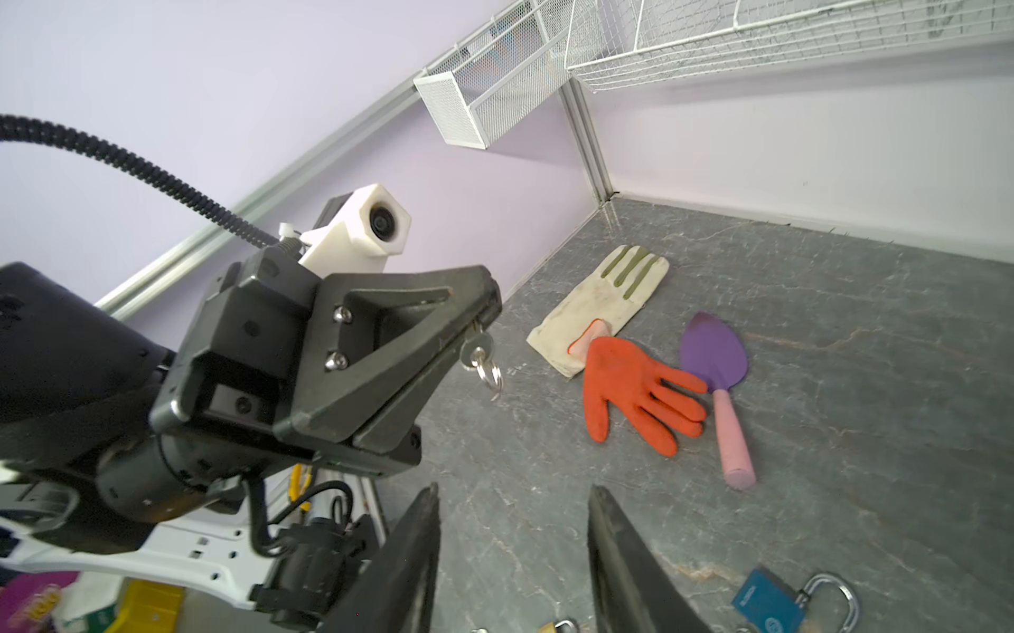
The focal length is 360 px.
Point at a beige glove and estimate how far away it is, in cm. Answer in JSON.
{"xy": [598, 307], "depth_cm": 58.6}
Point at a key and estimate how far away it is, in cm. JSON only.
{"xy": [476, 352], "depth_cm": 13.5}
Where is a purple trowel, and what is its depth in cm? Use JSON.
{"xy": [714, 357], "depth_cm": 44.1}
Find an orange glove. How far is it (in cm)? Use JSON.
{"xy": [632, 383], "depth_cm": 45.1}
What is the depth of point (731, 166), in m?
0.580
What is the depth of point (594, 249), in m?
0.714
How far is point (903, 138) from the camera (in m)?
0.402
